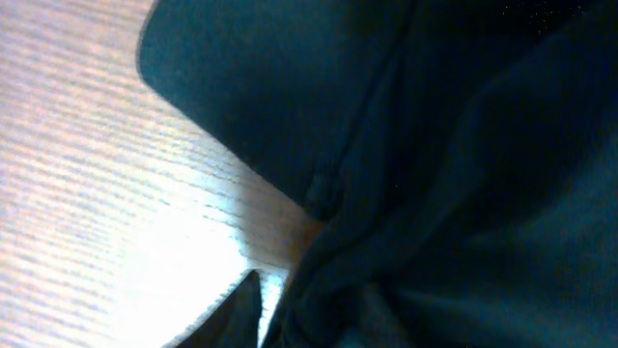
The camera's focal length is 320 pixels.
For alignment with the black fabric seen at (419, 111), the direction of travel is right.
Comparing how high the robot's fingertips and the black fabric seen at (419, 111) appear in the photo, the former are lower.
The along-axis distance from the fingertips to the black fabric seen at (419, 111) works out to 2.1 cm.
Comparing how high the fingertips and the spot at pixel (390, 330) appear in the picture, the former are higher.
